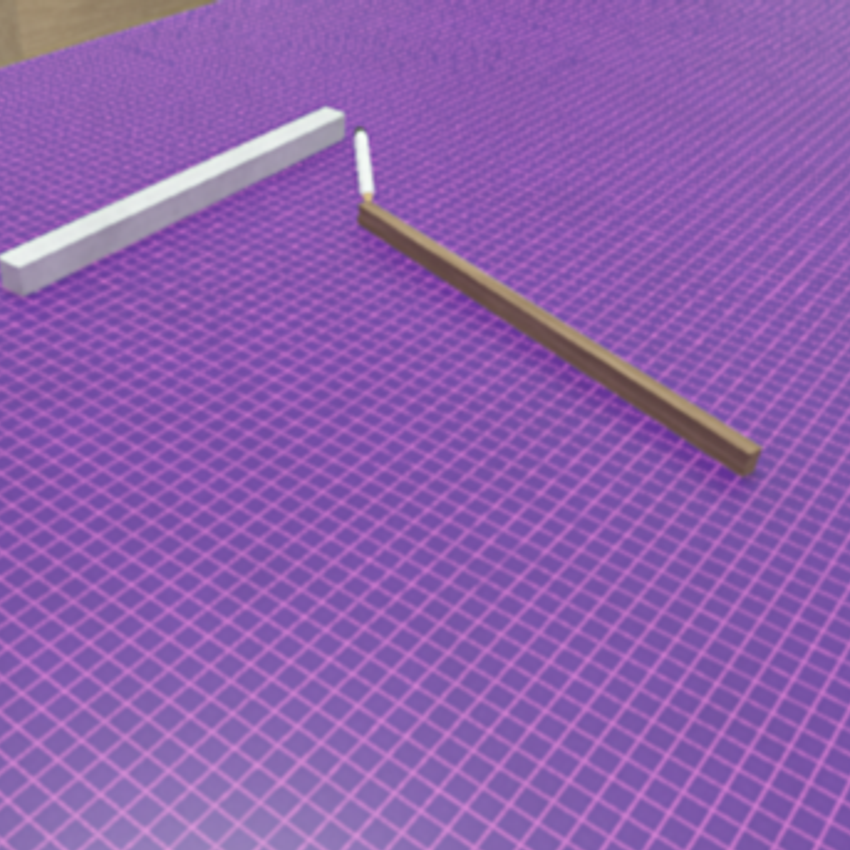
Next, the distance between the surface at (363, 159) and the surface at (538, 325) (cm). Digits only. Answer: 23.3
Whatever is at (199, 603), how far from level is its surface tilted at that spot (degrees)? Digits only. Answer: 0
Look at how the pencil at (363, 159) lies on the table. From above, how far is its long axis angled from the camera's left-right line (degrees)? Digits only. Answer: 85
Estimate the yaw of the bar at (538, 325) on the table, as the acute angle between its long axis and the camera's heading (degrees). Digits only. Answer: 43
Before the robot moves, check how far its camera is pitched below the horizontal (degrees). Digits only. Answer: 36
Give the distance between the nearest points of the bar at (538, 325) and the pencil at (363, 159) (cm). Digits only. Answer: 1.3
